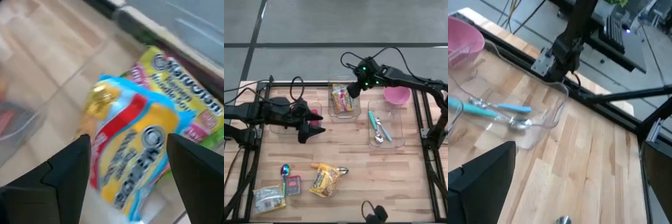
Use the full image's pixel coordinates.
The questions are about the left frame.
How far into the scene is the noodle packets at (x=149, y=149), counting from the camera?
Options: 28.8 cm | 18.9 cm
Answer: 18.9 cm
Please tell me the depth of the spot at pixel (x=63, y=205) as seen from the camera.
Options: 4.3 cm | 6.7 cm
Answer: 6.7 cm
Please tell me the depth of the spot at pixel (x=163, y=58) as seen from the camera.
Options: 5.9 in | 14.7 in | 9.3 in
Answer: 9.3 in
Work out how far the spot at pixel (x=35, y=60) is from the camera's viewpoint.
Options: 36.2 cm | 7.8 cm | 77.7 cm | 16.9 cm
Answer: 36.2 cm
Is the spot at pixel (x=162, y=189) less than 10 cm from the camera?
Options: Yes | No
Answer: No
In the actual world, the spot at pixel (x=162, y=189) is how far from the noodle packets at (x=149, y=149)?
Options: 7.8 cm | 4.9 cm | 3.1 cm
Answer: 7.8 cm
